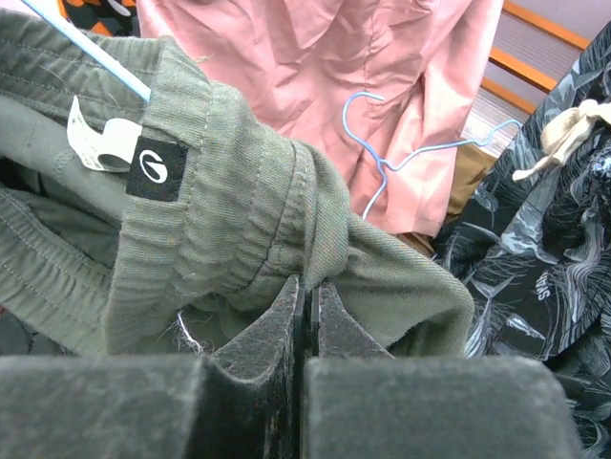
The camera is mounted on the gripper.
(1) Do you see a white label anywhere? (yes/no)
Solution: Yes
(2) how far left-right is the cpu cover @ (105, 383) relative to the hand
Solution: Not in view
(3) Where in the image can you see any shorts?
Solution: (237, 182)
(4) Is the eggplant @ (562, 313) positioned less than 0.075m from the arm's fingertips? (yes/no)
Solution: Can't see any eggplant
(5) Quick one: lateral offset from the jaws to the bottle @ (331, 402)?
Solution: Bottle not visible
